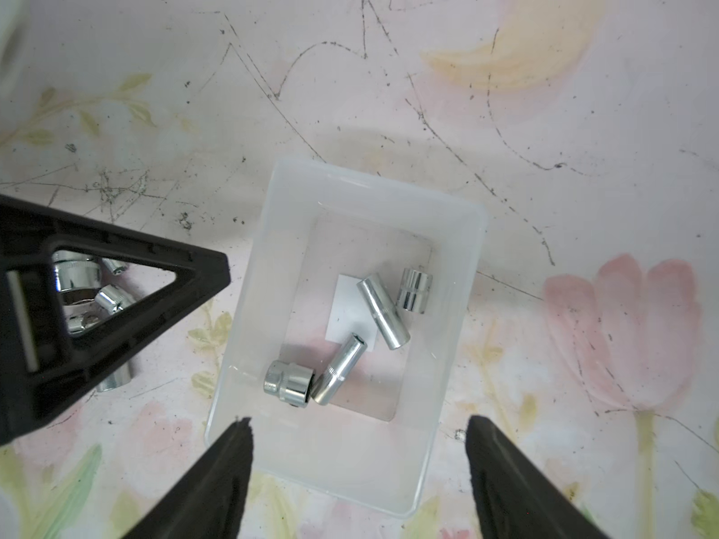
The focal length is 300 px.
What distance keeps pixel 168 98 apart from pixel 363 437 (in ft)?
0.92

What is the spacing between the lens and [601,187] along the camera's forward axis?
212mm

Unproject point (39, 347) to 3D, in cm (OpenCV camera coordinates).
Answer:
(-9.7, 2.2, 9.0)

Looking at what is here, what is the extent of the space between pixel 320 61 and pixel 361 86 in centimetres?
3.7

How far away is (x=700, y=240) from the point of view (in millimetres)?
208

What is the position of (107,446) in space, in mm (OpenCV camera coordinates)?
(-189, 124, 227)

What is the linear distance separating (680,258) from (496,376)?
5.75 inches

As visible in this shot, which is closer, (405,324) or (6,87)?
(405,324)

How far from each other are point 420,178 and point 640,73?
0.17 metres

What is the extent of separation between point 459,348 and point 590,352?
0.09m

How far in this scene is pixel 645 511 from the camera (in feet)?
0.68

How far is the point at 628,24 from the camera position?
0.699 feet

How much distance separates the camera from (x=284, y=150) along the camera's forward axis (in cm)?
22.5

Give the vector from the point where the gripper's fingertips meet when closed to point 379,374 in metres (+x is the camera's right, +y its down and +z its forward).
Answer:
(0.015, 0.021, 0.120)

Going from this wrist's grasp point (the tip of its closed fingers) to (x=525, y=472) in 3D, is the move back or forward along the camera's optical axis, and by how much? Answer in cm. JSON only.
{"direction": "back", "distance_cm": 2.4}

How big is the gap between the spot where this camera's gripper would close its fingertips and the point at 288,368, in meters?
0.11

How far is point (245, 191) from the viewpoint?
22.6 cm

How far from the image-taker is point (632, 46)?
21.3 cm

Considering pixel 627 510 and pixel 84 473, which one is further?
pixel 84 473

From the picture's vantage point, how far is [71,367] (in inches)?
3.75

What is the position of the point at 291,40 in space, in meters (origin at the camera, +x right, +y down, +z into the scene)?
(-0.052, -0.163, 0.226)

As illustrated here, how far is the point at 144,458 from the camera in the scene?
0.740ft

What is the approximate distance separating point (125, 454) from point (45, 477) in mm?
66

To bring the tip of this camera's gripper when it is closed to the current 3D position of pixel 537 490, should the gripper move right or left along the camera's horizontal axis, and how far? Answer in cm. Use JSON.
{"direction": "right", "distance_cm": 3.9}
